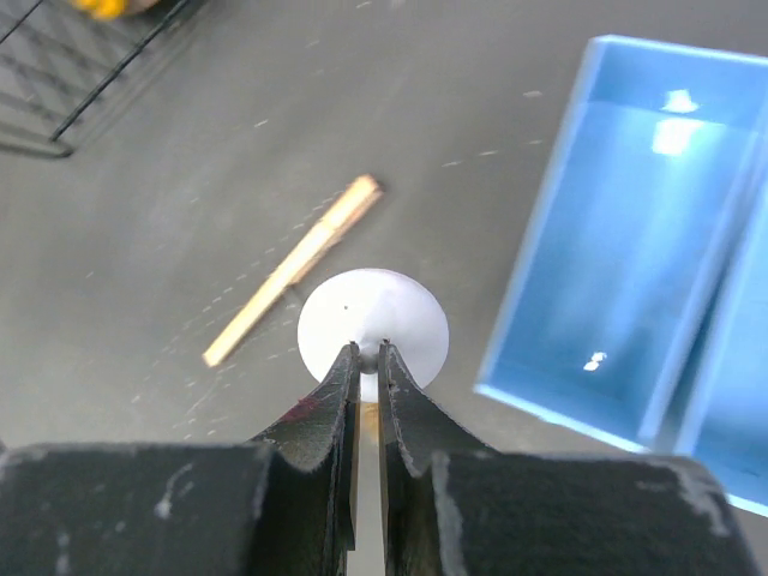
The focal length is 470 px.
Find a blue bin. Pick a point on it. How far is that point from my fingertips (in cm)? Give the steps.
Where the fingertips would meet: at (372, 356), depth: about 14.9 cm
Blue bin: at (646, 189), depth: about 25.9 cm
Forward = object depth - fingertip depth = 25.9 - 14.9 = 11.0 cm
Right of the fingertips: about 14.9 cm
Down from the fingertips: about -7.7 cm
Distance = sqrt(forward^2 + right^2 + down^2) = sqrt(11.0^2 + 14.9^2 + (-7.7)^2) = 20.1 cm
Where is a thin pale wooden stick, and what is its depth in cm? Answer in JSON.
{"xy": [364, 191], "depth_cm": 29.6}
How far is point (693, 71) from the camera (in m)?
0.203
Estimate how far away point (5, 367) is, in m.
0.425
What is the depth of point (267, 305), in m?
0.323
